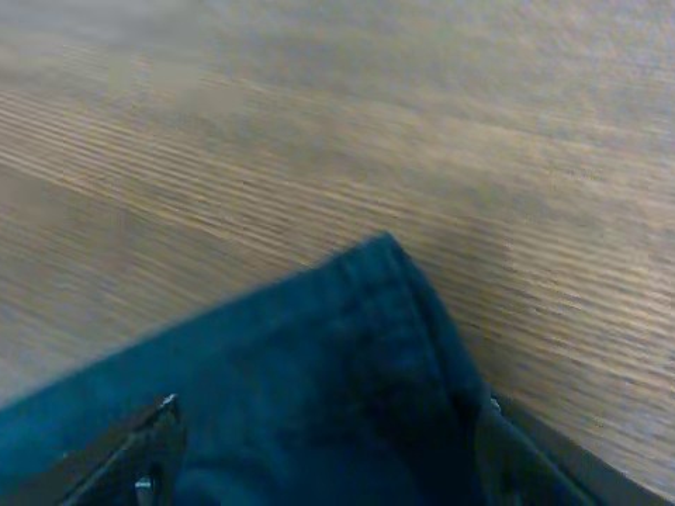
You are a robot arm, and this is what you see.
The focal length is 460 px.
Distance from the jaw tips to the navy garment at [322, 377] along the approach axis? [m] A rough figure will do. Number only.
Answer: 0.03
